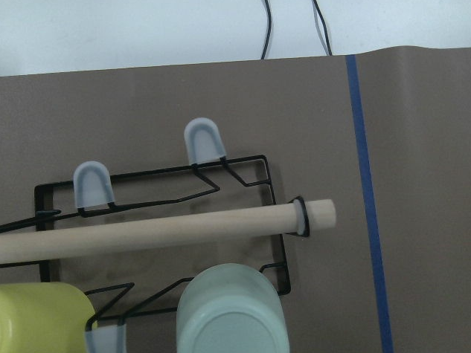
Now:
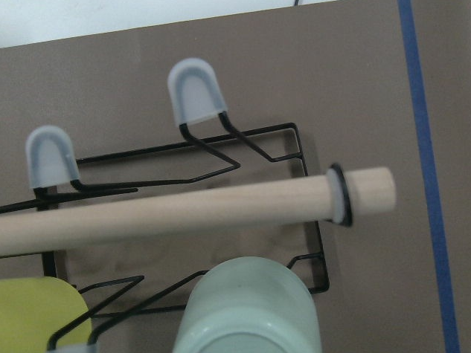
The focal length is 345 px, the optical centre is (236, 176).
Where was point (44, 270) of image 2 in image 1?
[41, 279]
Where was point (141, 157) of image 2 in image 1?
[132, 179]
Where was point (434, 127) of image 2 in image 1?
[372, 162]
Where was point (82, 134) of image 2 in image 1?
[79, 157]
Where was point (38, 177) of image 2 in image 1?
[83, 199]
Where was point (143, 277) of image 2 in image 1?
[133, 284]
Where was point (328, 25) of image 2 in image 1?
[292, 77]
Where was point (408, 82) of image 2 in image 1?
[354, 126]
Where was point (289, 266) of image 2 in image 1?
[260, 271]
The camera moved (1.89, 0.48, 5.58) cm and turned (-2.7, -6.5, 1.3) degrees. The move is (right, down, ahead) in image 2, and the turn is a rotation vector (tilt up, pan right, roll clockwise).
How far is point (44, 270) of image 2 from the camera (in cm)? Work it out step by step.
In image 1: (41, 279)
Lens distortion: small
With the camera's turn undone = (41, 279) rotated by (2.7, 6.5, -1.3) degrees = (94, 260)
Parallax in x = 94 − 44 = 50 px
Pixels from centre = 94 − 236 = -142 px
Depth = (focal length × move right − pixels from centre × move ahead) ÷ parallax = (345 × 1.89 − (-142) × 5.58) ÷ 50 = (652.05 − (-792.36)) ÷ 50 = 1444.41 ÷ 50 = 28.9 cm
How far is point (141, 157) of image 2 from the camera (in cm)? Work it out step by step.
In image 1: (132, 179)
Lens distortion: small
With the camera's turn undone = (132, 179) rotated by (2.7, 6.5, -1.3) degrees = (173, 165)
Parallax in x = 173 − 141 = 32 px
Pixels from centre = 173 − 236 = -63 px
Depth = (focal length × move right − pixels from centre × move ahead) ÷ parallax = (345 × 1.89 − (-63) × 5.58) ÷ 32 = (652.05 − (-351.54)) ÷ 32 = 1003.59 ÷ 32 = 31.4 cm
